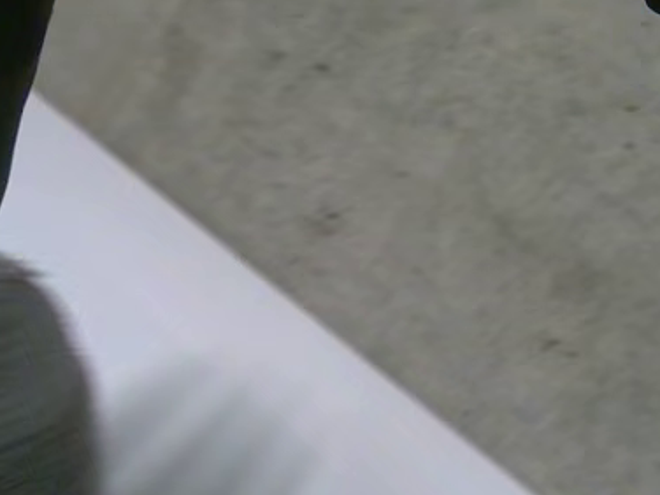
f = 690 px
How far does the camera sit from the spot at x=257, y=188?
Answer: about 57.1 centimeters
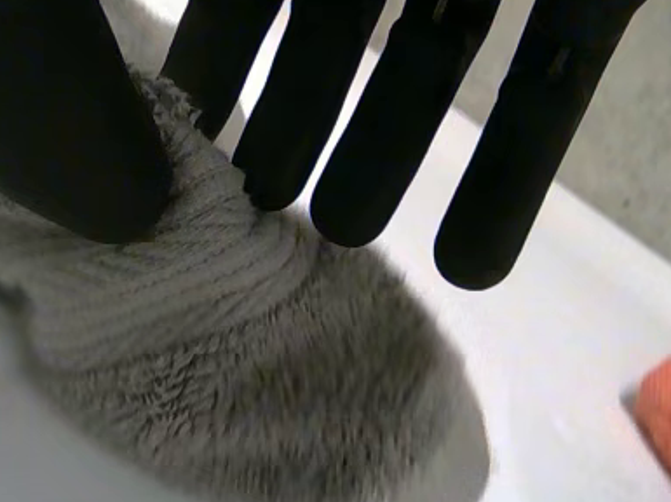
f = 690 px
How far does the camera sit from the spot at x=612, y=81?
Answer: about 53.8 centimeters
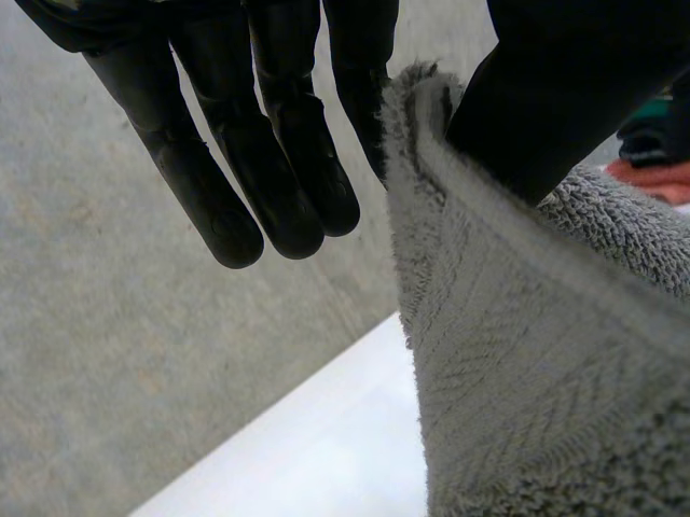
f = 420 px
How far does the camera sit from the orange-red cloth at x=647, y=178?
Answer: about 61.8 centimeters
